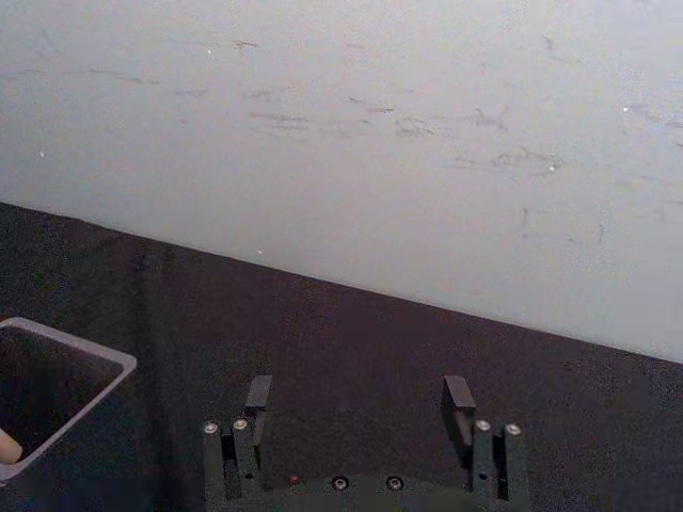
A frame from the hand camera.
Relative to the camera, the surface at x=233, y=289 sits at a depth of 41.0 cm.
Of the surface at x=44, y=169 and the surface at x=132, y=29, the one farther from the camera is the surface at x=44, y=169.
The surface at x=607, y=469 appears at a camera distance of 27.2 cm.
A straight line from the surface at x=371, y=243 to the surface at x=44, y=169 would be 40.9 cm long.
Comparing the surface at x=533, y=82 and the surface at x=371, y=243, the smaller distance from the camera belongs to the surface at x=533, y=82.
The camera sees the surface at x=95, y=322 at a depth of 35.3 cm.
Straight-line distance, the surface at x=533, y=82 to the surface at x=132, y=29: 36.1 cm.
